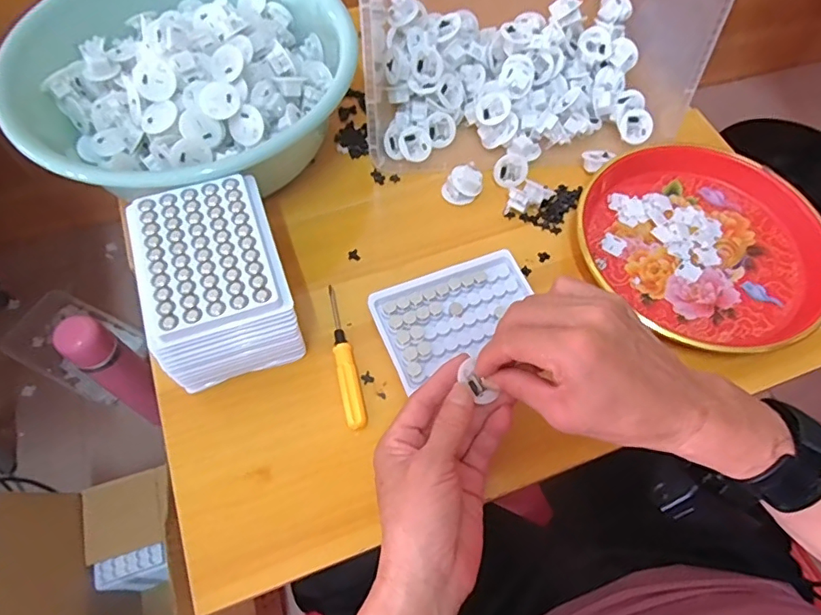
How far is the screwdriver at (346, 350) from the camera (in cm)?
42.4
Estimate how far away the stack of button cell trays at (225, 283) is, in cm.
40.7
